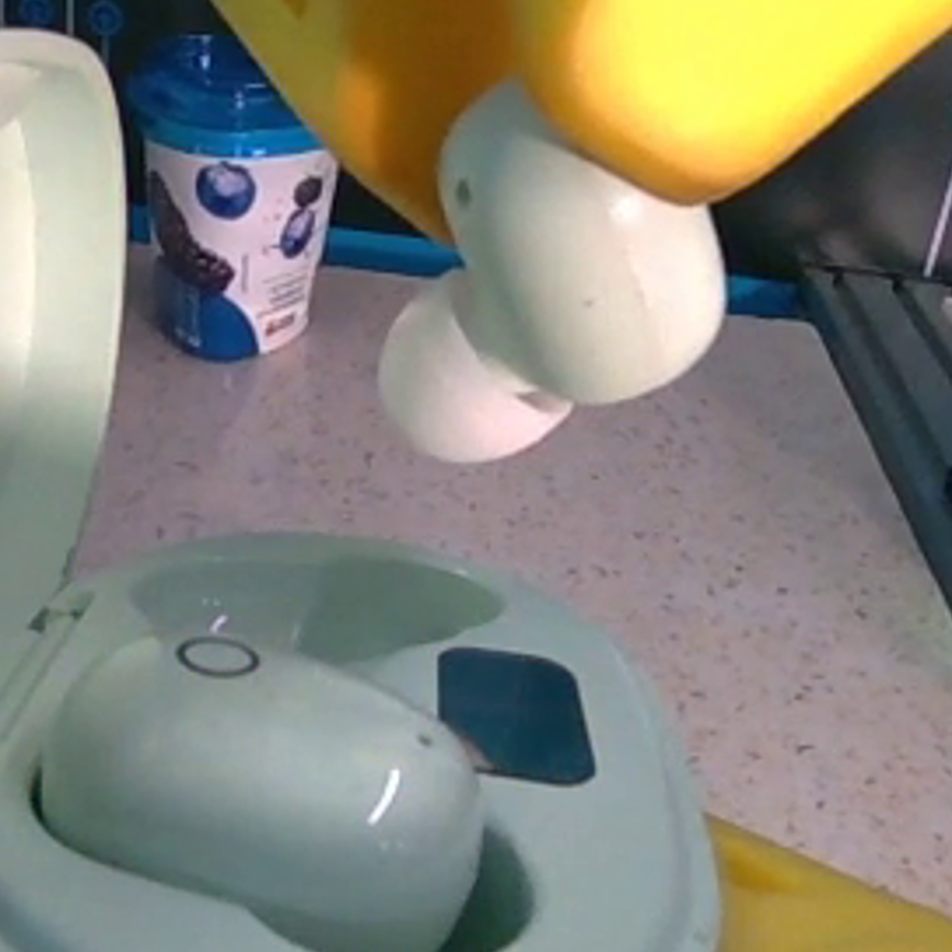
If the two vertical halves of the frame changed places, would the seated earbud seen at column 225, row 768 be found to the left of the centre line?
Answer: No
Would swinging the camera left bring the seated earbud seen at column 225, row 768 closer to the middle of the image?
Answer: Yes
